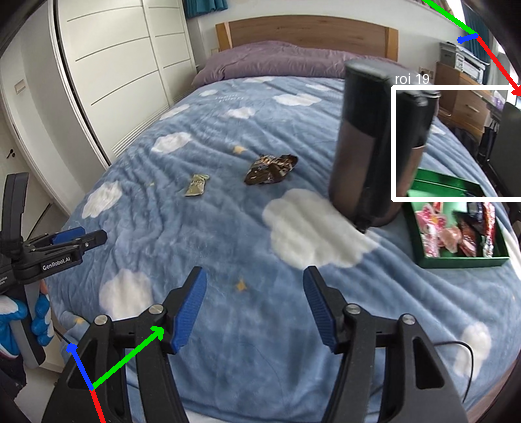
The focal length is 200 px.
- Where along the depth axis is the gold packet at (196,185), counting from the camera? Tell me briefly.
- Somewhere near 38.0 centimetres.
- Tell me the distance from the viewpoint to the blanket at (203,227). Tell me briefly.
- Its depth is about 32.6 centimetres.
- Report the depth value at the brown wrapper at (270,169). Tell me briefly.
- Its depth is about 34.4 centimetres.
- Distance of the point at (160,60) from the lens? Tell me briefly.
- Roughly 101.4 centimetres.
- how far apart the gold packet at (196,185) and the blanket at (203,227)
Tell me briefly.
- Close to 10.0 centimetres.
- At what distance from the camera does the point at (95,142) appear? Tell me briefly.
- Its depth is about 78.0 centimetres.
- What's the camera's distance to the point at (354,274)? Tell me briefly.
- It's 23.9 centimetres away.
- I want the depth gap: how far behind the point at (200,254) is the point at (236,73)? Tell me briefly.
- I'd say 71.5 centimetres.
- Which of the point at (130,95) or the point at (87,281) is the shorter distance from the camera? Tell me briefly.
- Looks like the point at (87,281).
